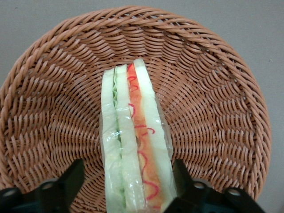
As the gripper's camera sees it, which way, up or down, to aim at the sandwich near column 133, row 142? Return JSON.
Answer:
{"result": "up"}
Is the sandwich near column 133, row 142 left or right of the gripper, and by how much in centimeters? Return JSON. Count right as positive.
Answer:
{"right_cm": 0.4}
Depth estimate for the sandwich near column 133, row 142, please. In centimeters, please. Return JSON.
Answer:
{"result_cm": 13.1}
